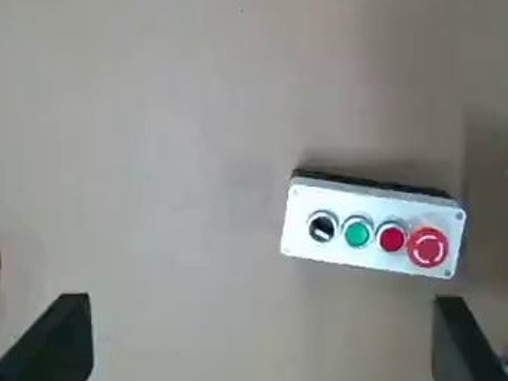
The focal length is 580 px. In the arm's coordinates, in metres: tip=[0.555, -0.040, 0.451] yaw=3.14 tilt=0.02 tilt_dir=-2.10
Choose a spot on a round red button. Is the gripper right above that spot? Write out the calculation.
Round red button: pixel (429, 244)
Spot straight below the gripper: (291, 118)
Error right in the image ≈ 0.126 m
Error up in the image ≈ -0.108 m
Image right, in the arm's axes = (cos(yaw), sin(yaw)) = (cos(3.14), sin(3.14)) = (-1.000, 0.002)
Image up, in the arm's axes = (-sin(yaw), cos(yaw)) = (-0.002, -1.000)
Move = error right × image right + error up × image up = 0.126 × (-1.000, 0.002) + (-0.108) × (-0.002, -1.000) = (-0.126, 0.108) m
Goal = tip + move = (0.555, -0.040) + (-0.126, 0.108) = (0.429, 0.068) m
Length of the move = √((-0.126)² + 0.108²) = 0.166 m
Lined up (within 0.02 m)? 0.166 ≥ 0.02, so no
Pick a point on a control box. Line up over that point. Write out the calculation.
Control box: pixel (351, 221)
Spot straight below the gripper: (291, 118)
Error right in the image ≈ 0.056 m
Error up in the image ≈ -0.090 m
Image right, in the arm's axes = (cos(yaw), sin(yaw)) = (cos(3.14), sin(3.14)) = (-1.000, 0.002)
Image up, in the arm's axes = (-sin(yaw), cos(yaw)) = (-0.002, -1.000)
Move = error right × image right + error up × image up = 0.056 × (-1.000, 0.002) + (-0.090) × (-0.002, -1.000) = (-0.056, 0.090) m
Goal = tip + move = (0.555, -0.040) + (-0.056, 0.090) = (0.499, 0.050) m
Length of the move = √((-0.056)² + 0.090²) = 0.106 m
Lined up before the move (within 0.02 m)? 0.106 ≥ 0.02, so no
